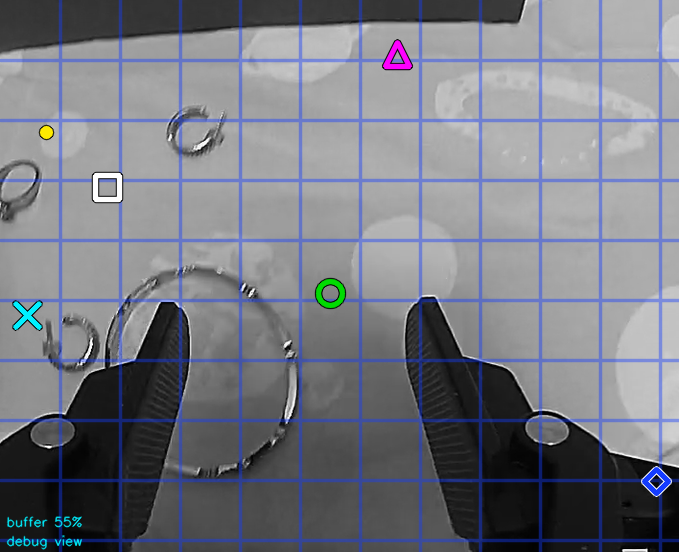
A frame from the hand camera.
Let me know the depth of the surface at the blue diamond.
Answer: 7.9 centimeters.
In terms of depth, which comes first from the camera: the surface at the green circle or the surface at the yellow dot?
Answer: The surface at the green circle.
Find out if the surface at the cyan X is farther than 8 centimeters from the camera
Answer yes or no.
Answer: Yes.
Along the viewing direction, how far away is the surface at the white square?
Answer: 18.4 centimeters.
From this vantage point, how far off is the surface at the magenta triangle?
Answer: 19.0 centimeters.
